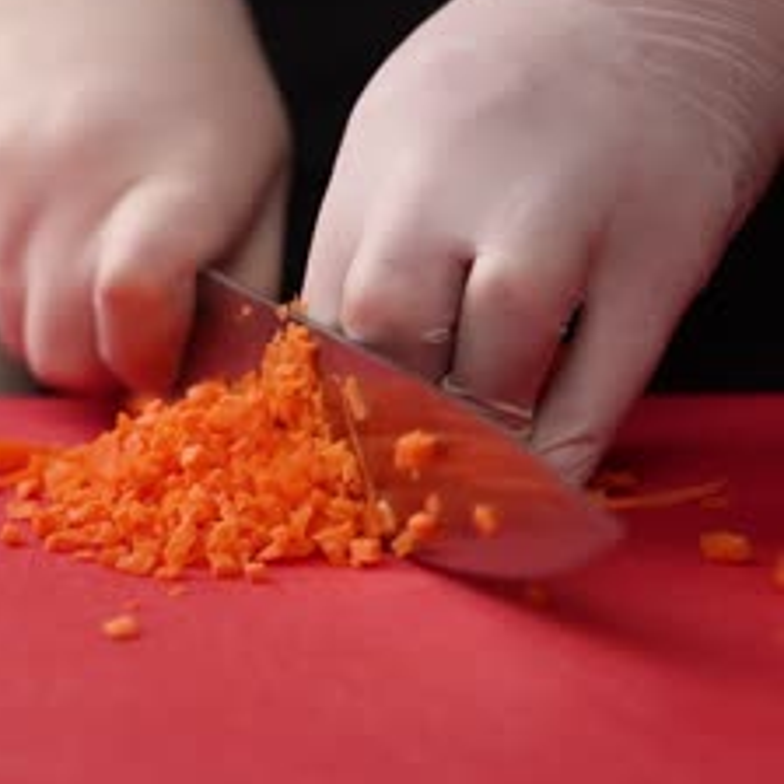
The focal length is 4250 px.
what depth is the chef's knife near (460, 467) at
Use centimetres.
92.6 cm.

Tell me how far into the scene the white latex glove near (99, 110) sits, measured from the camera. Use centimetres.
112.8 cm.

